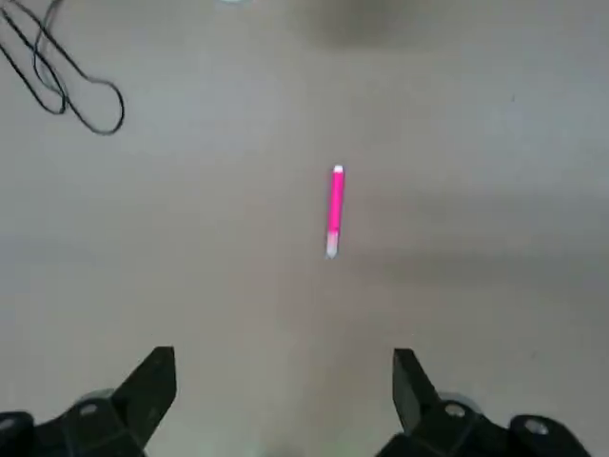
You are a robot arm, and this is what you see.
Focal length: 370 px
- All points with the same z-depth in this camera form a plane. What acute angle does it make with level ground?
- 12°
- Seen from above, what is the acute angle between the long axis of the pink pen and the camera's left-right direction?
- 86°
